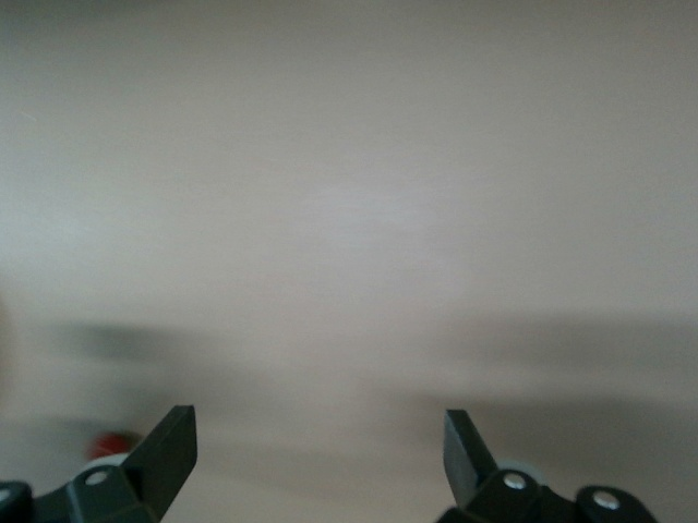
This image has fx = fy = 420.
Which one is closer to the lens, the spot at column 528, row 87 or the spot at column 20, row 71, in this image? Answer: spot at column 528, row 87
Which one is closer to the lens, the spot at column 13, row 349 or the spot at column 324, row 74, in this image? Answer: spot at column 324, row 74
Give the depth of the spot at column 204, row 165 relative to the camera. [m] Number only. Answer: 0.350
From this vantage point, how far off is the spot at column 277, row 394 (m)? Number only. Answer: 0.333
How far is the spot at column 324, row 74 located from the spot at column 528, row 87 (m)? Number only. Answer: 0.146
Depth estimate for the spot at column 263, row 267, please. [m] Number only. Answer: 0.335
If I drew a straight line from the spot at column 20, row 71 to the spot at column 13, row 349, how long would it be (m)? Number only. Answer: 0.274
